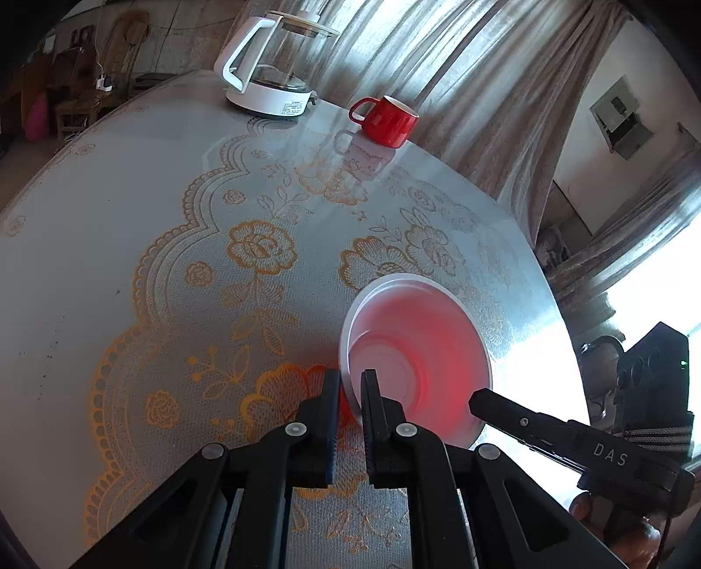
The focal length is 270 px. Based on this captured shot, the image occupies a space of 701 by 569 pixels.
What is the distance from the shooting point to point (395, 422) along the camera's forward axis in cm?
8.0

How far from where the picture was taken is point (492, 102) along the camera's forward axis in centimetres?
104.8

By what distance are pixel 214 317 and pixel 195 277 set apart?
33 mm

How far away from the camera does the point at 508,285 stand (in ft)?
1.329

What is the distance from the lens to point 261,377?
0.503 ft

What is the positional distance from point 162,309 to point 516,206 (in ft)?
6.307

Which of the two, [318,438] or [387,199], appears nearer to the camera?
[318,438]

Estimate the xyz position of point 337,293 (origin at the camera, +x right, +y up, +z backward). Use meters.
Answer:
(-0.008, 0.009, -0.214)

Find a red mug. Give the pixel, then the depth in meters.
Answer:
[388,121], 0.400 meters

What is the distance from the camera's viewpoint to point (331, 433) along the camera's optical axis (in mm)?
75

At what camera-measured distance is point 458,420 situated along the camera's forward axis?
0.485 ft

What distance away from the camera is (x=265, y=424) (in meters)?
0.140

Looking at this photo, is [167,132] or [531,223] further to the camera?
[531,223]

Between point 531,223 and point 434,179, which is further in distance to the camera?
point 531,223

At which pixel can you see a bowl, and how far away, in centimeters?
[421,350], 18.9 centimeters

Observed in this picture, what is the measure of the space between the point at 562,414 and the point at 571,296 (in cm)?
206.1

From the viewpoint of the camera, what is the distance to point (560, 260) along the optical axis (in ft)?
6.069

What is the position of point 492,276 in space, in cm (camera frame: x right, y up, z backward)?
(22.9, 4.5, -38.0)

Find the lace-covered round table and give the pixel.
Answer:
(132, 263)

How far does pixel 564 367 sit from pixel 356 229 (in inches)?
19.36
